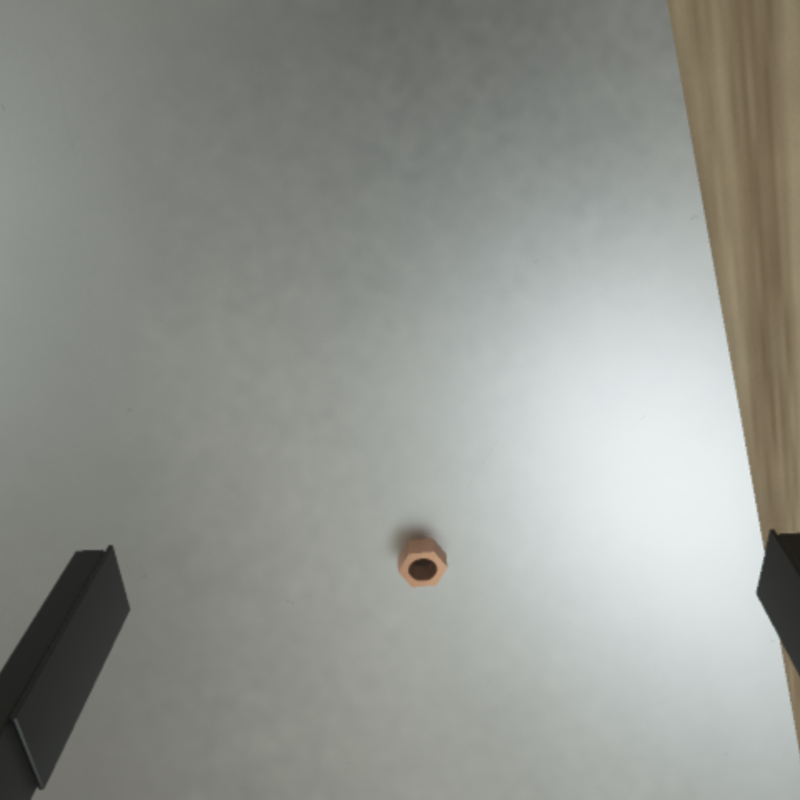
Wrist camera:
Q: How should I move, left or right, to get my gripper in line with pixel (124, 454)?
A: Left
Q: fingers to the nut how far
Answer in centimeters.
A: Roughly 11.0 centimeters
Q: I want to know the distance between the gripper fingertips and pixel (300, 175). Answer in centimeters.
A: Roughly 10.2 centimeters
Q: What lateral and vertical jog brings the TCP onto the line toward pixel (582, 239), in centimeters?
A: Right 3.6 centimeters and up 3.0 centimeters
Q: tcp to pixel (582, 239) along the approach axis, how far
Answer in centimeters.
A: Roughly 8.8 centimeters
